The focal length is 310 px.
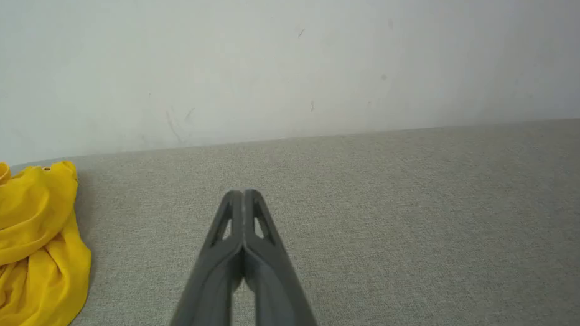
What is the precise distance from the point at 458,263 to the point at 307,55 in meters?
0.380

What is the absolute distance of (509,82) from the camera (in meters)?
0.618

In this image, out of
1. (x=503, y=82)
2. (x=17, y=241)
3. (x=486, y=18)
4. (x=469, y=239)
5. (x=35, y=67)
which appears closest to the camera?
(x=17, y=241)

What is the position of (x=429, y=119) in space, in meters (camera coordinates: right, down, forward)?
(0.270, -0.085, 0.635)

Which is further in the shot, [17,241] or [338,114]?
[338,114]

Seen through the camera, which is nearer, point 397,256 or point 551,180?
point 397,256

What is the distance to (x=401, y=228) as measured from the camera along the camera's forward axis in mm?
298

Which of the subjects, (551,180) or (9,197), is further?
(551,180)

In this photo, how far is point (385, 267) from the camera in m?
0.262

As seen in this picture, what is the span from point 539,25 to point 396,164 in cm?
42.6

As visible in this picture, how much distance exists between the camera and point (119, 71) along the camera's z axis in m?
0.476

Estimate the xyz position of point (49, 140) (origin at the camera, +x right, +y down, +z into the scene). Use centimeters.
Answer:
(-44.7, -4.0, 52.0)

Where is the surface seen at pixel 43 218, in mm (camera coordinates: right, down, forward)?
(-207, 47, 236)

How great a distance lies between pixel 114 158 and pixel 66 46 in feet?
0.684

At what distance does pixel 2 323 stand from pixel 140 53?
40.4cm

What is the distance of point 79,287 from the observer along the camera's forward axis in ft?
0.734

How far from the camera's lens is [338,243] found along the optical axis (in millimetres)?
280

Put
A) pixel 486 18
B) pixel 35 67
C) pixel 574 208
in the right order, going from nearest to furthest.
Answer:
pixel 574 208 < pixel 35 67 < pixel 486 18

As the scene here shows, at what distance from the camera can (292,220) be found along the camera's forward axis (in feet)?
0.991

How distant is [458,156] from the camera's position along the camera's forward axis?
1.370 ft

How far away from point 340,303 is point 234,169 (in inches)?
7.96

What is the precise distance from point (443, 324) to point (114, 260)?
0.262 meters

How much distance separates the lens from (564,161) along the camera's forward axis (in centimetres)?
41.9
